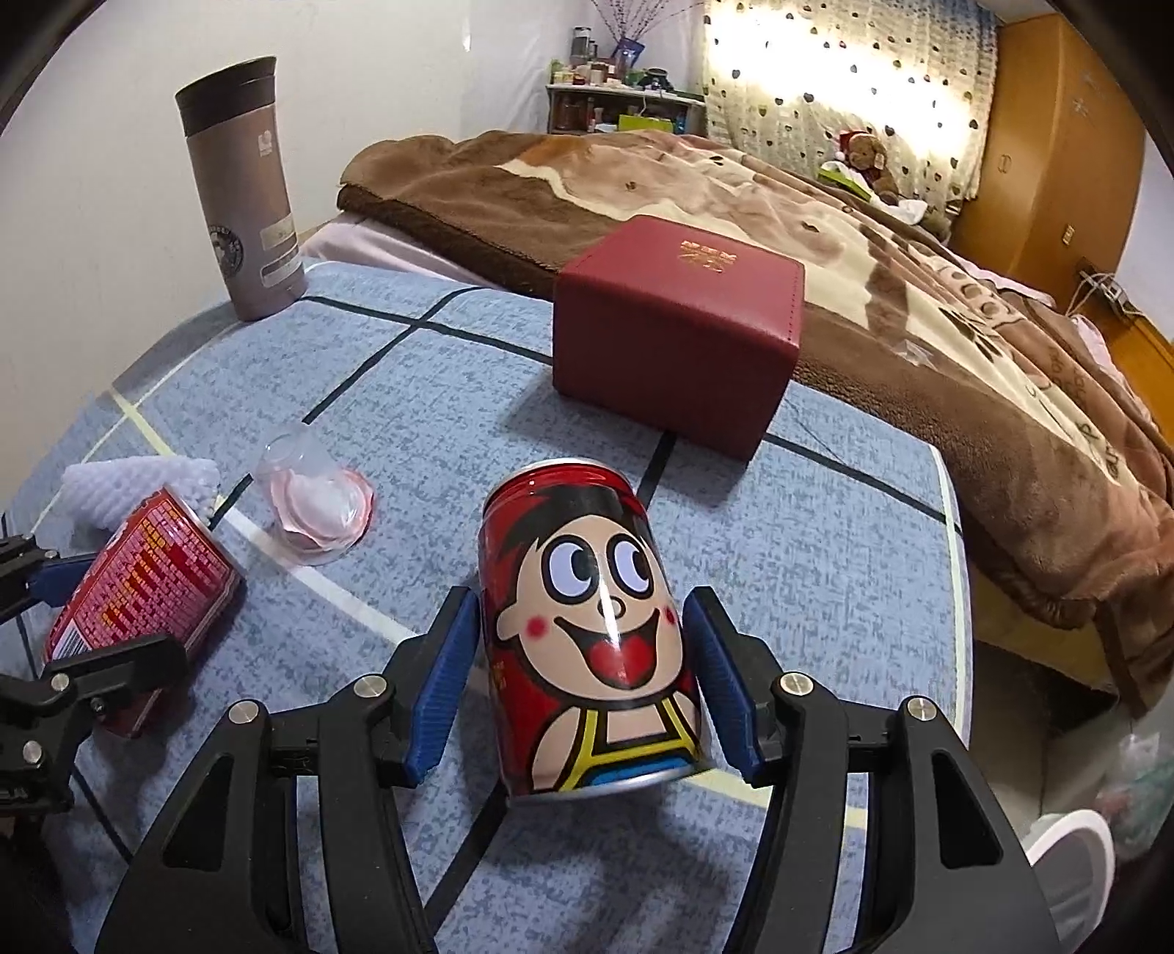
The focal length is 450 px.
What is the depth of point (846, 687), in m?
0.13
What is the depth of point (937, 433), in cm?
32.5
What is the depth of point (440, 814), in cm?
10.1
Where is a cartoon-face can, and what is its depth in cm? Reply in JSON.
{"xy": [595, 638], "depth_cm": 9.1}
